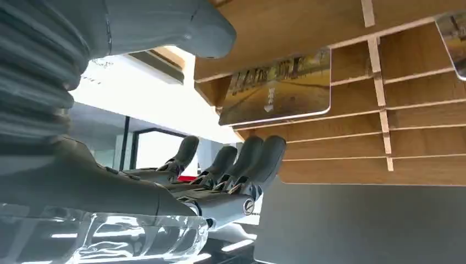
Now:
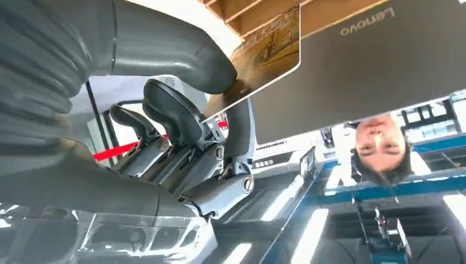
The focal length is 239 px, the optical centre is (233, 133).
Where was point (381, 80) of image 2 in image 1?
[409, 248]
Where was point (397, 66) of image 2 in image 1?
[432, 241]
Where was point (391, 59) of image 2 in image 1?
[426, 229]
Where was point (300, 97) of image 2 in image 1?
[314, 225]
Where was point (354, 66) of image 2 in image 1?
[381, 217]
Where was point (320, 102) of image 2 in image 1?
[333, 241]
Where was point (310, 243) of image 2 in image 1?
out of view
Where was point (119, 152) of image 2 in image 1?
hidden
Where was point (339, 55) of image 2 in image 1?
[368, 197]
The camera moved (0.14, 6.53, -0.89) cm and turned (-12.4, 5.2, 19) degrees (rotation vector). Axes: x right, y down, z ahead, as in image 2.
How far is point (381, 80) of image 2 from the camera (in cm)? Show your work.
Match in image 1: (409, 248)
Lens distortion: small
Corrected for the turn = (409, 248) rotated by (12.4, -5.2, -19) degrees = (387, 134)
Shift in y = 134 − 80 = 54 px
Pixels from centre = 134 − 133 = 1 px
Depth = (focal length × move down − pixels from centre × move ahead) ÷ shift = (239 × 6.53 − 1 × (-0.89)) ÷ 54 = (1560.67 − (-0.89)) ÷ 54 = 1561.56 ÷ 54 = 28.9 cm
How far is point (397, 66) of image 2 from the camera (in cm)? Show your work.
Match in image 1: (432, 241)
Lens distortion: small
Corrected for the turn = (432, 241) rotated by (12.4, -5.2, -19) degrees = (404, 121)
Shift in y = 121 − 66 = 55 px
Pixels from centre = 121 − 133 = -12 px
Depth = (focal length × move down − pixels from centre × move ahead) ÷ shift = (239 × 6.53 − (-12) × (-0.89)) ÷ 55 = (1560.67 − 10.68) ÷ 55 = 1549.99 ÷ 55 = 28.2 cm
